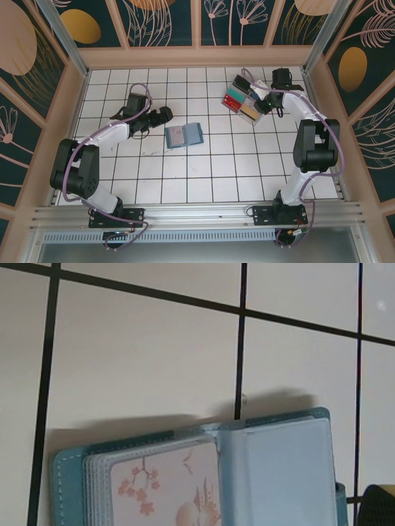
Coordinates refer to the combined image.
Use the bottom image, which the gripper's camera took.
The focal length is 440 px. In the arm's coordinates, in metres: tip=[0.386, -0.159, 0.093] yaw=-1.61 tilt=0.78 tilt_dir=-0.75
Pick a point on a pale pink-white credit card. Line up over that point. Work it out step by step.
Pale pink-white credit card: pixel (166, 522)
Where the gripper would land: (27, 456)
Error right in the picture ~ 0.053 m
Error up in the picture ~ -0.028 m
Picture right, in the arm's axes = (cos(yaw), sin(yaw)) = (cos(-1.61), sin(-1.61)) = (-0.039, -0.999)
Picture up, in the arm's axes = (-sin(yaw), cos(yaw)) = (0.999, -0.039)
Move = error right * picture right + error up * picture up = 0.053 * (-0.039, -0.999) + (-0.028) * (0.999, -0.039) = (-0.030, -0.052) m
Goal = tip + move = (0.386, -0.159) + (-0.030, -0.052) = (0.356, -0.211) m
Length of the move = sqrt((-0.030)**2 + (-0.052)**2) = 0.060 m
Lined up before the move (within 0.02 m)? 0.060 >= 0.02, so no
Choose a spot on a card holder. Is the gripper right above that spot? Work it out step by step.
Card holder: pixel (277, 511)
Where the gripper would land: (27, 456)
Error right in the picture ~ 0.118 m
Error up in the picture ~ -0.033 m
Picture right, in the arm's axes = (cos(yaw), sin(yaw)) = (cos(-1.61), sin(-1.61)) = (-0.039, -0.999)
Picture up, in the arm's axes = (-sin(yaw), cos(yaw)) = (0.999, -0.039)
Move = error right * picture right + error up * picture up = 0.118 * (-0.039, -0.999) + (-0.033) * (0.999, -0.039) = (-0.038, -0.117) m
Goal = tip + move = (0.386, -0.159) + (-0.038, -0.117) = (0.348, -0.276) m
Length of the move = sqrt((-0.038)**2 + (-0.117)**2) = 0.123 m
Lined up (within 0.02 m)? 0.123 >= 0.02, so no
